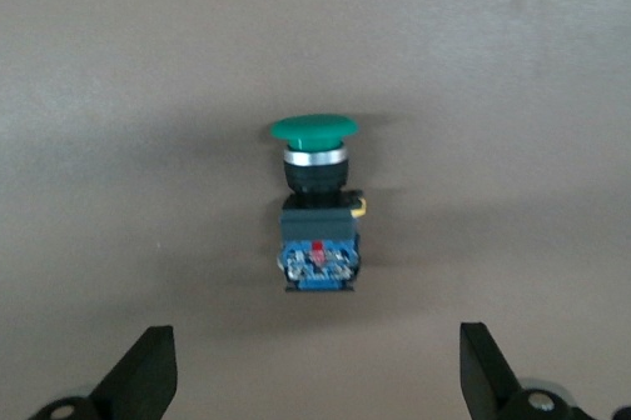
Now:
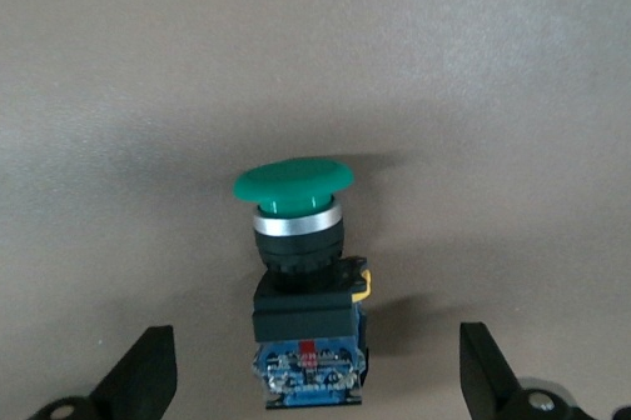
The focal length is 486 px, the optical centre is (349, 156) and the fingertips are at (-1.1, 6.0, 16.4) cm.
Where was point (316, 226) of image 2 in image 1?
[329, 160]
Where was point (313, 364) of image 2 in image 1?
[321, 259]
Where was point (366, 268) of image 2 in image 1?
[362, 196]
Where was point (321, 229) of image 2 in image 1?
[332, 163]
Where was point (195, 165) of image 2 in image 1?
[238, 115]
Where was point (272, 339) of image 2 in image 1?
[292, 239]
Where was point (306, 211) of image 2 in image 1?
[322, 148]
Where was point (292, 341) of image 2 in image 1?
[307, 241]
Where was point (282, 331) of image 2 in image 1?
[300, 234]
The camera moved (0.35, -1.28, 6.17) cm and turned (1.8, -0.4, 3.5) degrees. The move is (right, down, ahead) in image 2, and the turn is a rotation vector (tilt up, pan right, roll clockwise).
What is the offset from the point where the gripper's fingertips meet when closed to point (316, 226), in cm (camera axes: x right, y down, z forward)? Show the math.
In image 1: (329, 160)
Lens distortion: small
With the camera's turn undone = (329, 160) rotated by (-1.8, 0.4, -3.5) degrees = (333, 176)
Shift in y = 176 - 226 = -50 px
Pixels from centre = 176 - 156 = 20 px
Depth = (focal length * move down - pixels from centre * move ahead) / shift = (486 * (-1.28) - 20 * 6.17) / (-50) = (-622.08 - 123.4) / (-50) = -745.48 / (-50) = 14.9 cm
Right of the camera = (x - centre x) * depth / focal length = (316 - 349) * 14.9 / 486 = -1.0 cm
Down from the camera = (y - centre y) * depth / focal length = (226 - 156) * 14.9 / 486 = 2.1 cm
From the fingertips = (right, down, depth) - fingertips = (-1.0, 2.1, 14.9) - (-1.1, 6.0, 16.4) = (0.1, -3.9, -1.5) cm
Would the fingertips close on that exact spot? no
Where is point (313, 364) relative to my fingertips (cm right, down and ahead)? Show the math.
In image 1: (321, 259)
Lens distortion: small
With the camera's turn undone = (321, 259) rotated by (-1.8, 0.4, -3.5) degrees = (331, 276)
Shift in y = 276 - 364 = -88 px
Pixels from centre = 276 - 156 = 120 px
Depth = (focal length * move down - pixels from centre * move ahead) / shift = (486 * (-1.28) - 120 * 6.17) / (-88) = (-622.08 - 740.4) / (-88) = -1362.48 / (-88) = 15.5 cm
Right of the camera = (x - centre x) * depth / focal length = (313 - 349) * 15.5 / 486 = -1.1 cm
Down from the camera = (y - centre y) * depth / focal length = (364 - 156) * 15.5 / 486 = 6.6 cm
From the fingertips = (right, down, depth) - fingertips = (-1.1, 6.6, 15.5) - (-1.1, 6.0, 16.4) = (0.0, 0.6, -0.9) cm
Would the fingertips close on that exact spot? yes
